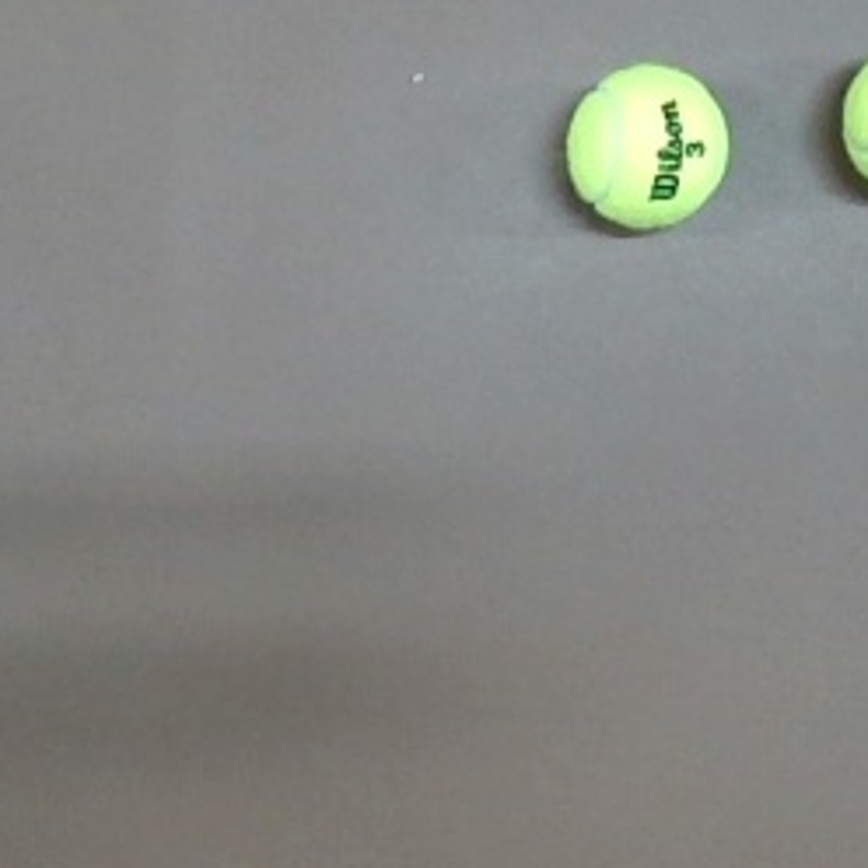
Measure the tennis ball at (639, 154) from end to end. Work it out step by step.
Actual size ≈ 6.7 cm
Edges: (589, 204), (706, 88)
Apparent size = √((706 - 589)² + (204 - 88)²) = 165 px
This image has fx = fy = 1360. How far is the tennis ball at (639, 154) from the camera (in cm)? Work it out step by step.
Depth = focal length × actual size / apparent size = 1360 × 6.7 / 165 = 55.2 cm
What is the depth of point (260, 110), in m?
0.616
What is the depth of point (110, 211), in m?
0.622
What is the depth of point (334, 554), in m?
0.634
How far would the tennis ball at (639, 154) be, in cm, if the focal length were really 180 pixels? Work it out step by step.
Depth = focal length × actual size / apparent size = 180 × 6.7 / 165 = 7.3 cm
